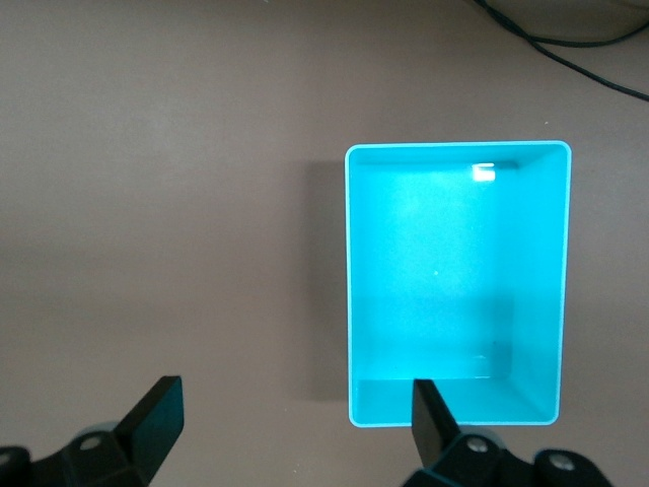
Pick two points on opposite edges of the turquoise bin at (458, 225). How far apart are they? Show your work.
Actual size: about 25.6 cm
Opposite edges: (348, 285), (564, 282)
Size in the image = sqrt((564 - 348)^2 + (285 - 282)^2) = 216 px
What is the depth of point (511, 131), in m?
0.51
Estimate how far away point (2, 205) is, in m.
0.54
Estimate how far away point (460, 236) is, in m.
0.53
